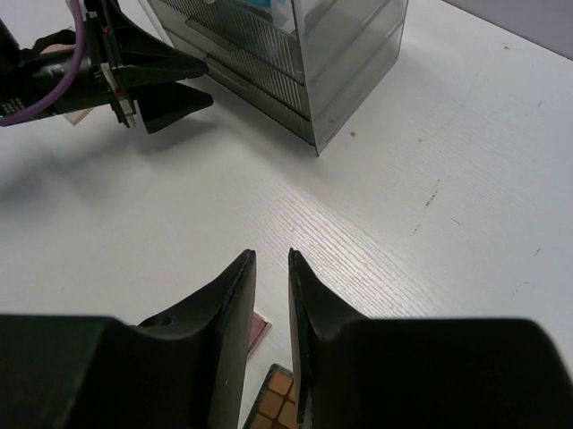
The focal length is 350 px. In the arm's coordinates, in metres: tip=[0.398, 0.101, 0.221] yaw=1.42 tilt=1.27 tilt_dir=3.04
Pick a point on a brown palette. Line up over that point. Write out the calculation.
Brown palette: at (273, 411)
Where the gripper would land: (308, 314)
Error right in the image ≈ -0.032 m
Error up in the image ≈ -0.085 m
Image right, in the arm's axes = (cos(yaw), sin(yaw)) = (cos(1.42), sin(1.42)) = (0.150, 0.989)
Image up, in the arm's axes = (-sin(yaw), cos(yaw)) = (-0.989, 0.150)
Move = error right · image right + error up · image up = -0.032 · (0.150, 0.989) + (-0.085) · (-0.989, 0.150) = (0.079, -0.044) m
New position = tip + move = (0.398, 0.101) + (0.079, -0.044) = (0.477, 0.057) m
Distance to move = √(0.079² + (-0.044)²) = 0.090 m
Lined up before the move (within 0.02 m)? 0.090 ≥ 0.02, so no
